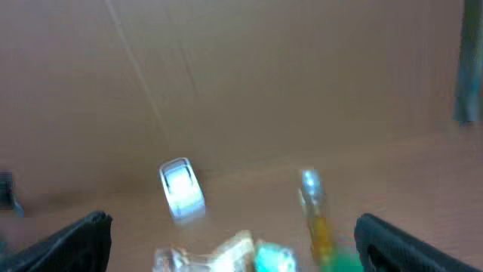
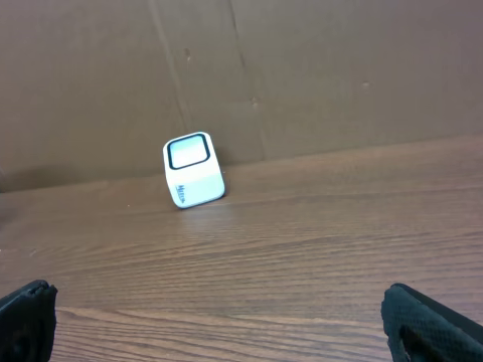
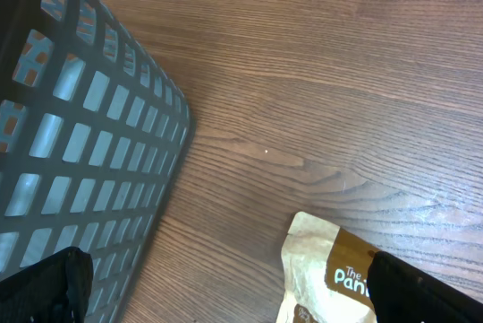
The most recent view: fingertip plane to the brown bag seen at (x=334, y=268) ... 4.6 inches
